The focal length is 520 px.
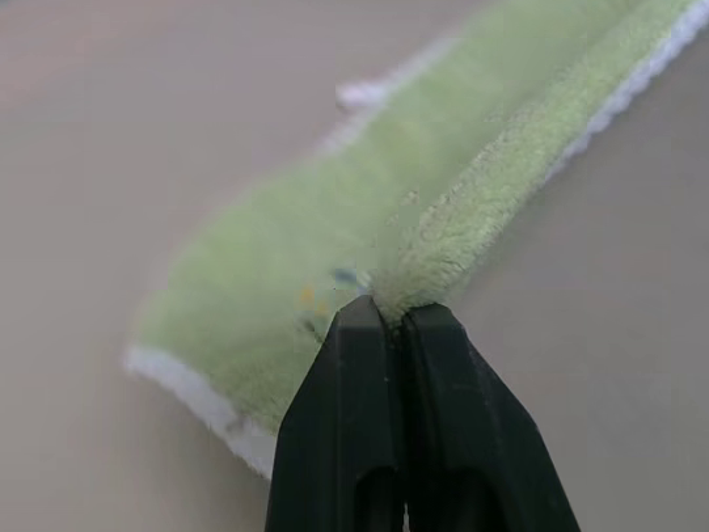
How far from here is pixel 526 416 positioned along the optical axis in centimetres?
6.7

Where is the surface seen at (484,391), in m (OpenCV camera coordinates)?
(0.017, 0.016, 0.067)

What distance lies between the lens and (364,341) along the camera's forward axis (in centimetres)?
7.4

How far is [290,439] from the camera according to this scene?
63mm

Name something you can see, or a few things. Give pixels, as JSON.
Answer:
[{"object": "green terry", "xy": [439, 202]}]

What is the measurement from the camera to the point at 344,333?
76 millimetres

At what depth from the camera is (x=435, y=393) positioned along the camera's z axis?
0.214ft

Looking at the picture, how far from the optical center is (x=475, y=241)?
0.091 m

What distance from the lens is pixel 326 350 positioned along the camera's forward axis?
74 mm

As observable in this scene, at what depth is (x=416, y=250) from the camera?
0.087 metres

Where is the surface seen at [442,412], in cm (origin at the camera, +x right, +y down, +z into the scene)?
(1.1, 1.8, 6.3)
